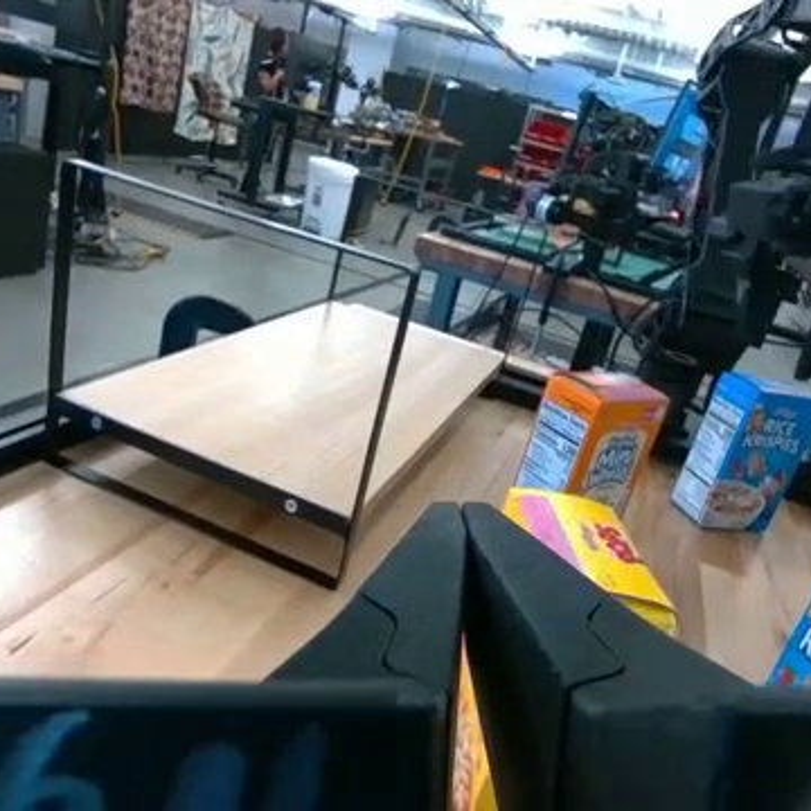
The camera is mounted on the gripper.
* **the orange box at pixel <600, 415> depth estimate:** 0.44 m
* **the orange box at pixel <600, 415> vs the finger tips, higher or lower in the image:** higher
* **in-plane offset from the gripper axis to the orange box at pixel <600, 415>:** right: 0.11 m and down: 0.10 m
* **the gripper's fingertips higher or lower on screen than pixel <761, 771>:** higher
